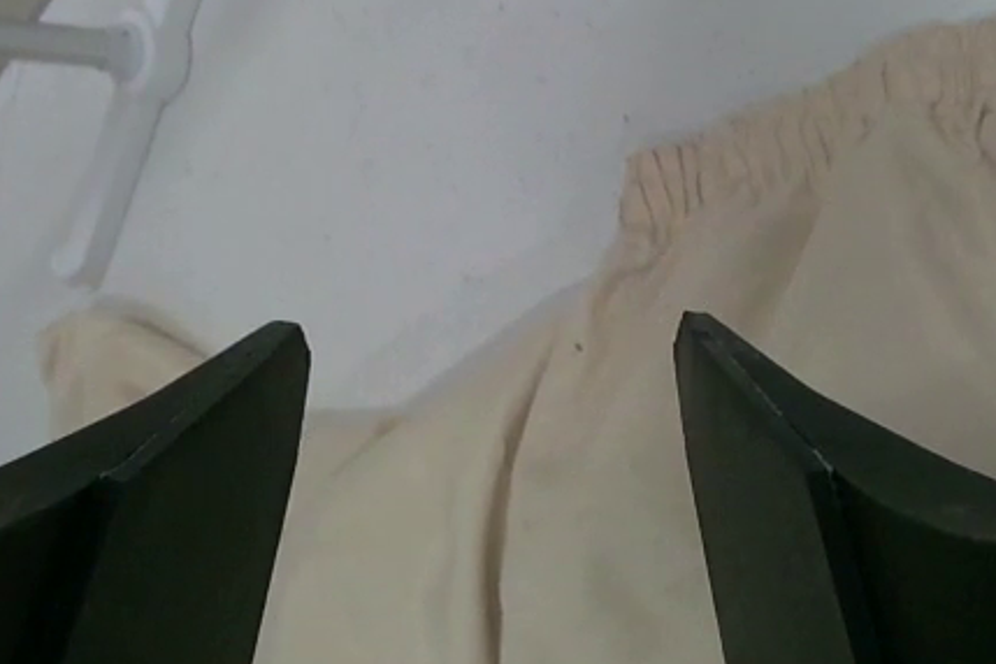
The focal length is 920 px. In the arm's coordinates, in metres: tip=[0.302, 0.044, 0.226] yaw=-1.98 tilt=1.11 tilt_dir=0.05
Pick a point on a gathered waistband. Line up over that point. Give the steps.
Gathered waistband: at (936, 73)
Where the gripper would land: (911, 301)
Error right in the image ≈ 0.012 m
Error up in the image ≈ 0.071 m
Image right, in the arm's axes = (cos(yaw), sin(yaw)) = (cos(-1.98), sin(-1.98)) = (-0.398, -0.917)
Image up, in the arm's axes = (-sin(yaw), cos(yaw)) = (0.917, -0.398)
Move = error right × image right + error up × image up = 0.012 × (-0.398, -0.917) + 0.071 × (0.917, -0.398) = (0.060, -0.039) m
New position = tip + move = (0.302, 0.044) + (0.060, -0.039) = (0.362, 0.005) m
Distance to move = √(0.060² + (-0.039)²) = 0.072 m
Already lined up (within 0.02 m)? 0.072 ≥ 0.02, so no
